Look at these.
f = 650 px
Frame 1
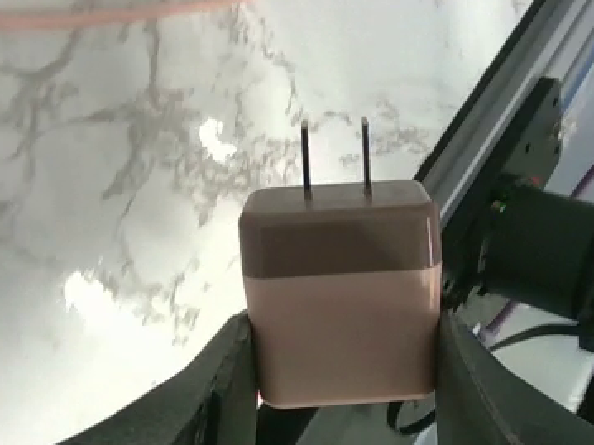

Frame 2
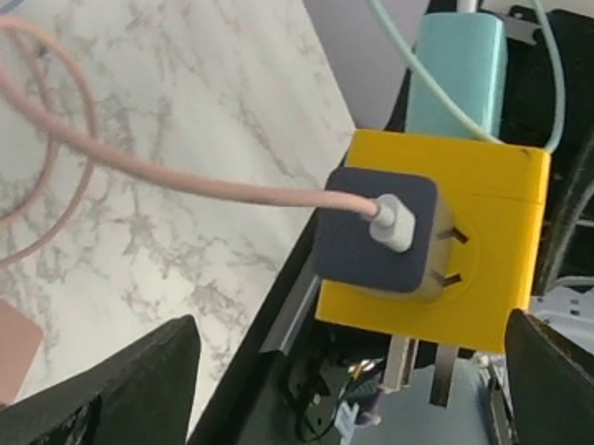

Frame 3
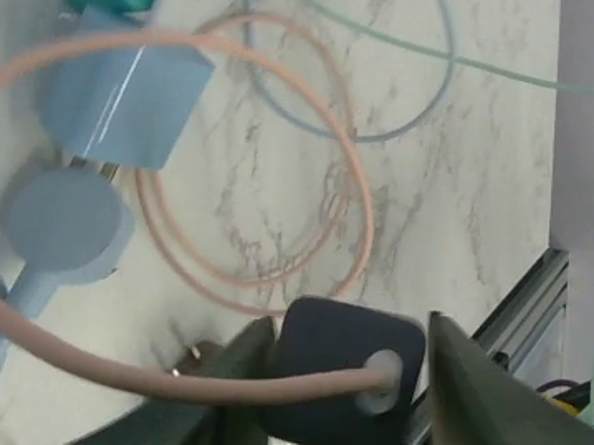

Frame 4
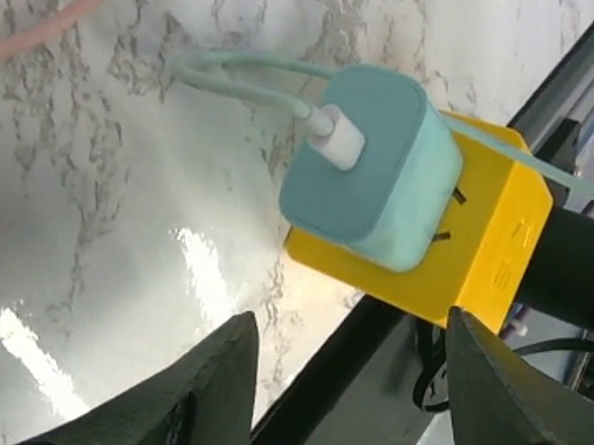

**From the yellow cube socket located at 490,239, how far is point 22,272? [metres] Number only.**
0.119

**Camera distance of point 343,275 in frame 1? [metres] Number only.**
0.125

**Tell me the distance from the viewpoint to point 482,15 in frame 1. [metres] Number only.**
0.297

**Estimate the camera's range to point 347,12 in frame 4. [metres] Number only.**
0.193

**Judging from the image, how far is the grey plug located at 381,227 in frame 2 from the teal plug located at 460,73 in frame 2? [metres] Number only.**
0.079

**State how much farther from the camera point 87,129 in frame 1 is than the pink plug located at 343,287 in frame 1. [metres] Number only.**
0.030

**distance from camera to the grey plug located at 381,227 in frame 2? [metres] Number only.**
0.140

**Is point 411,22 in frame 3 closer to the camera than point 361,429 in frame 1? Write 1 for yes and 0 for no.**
0

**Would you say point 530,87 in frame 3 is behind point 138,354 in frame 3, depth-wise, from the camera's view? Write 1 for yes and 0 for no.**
1

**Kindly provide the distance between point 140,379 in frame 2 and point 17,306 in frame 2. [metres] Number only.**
0.234

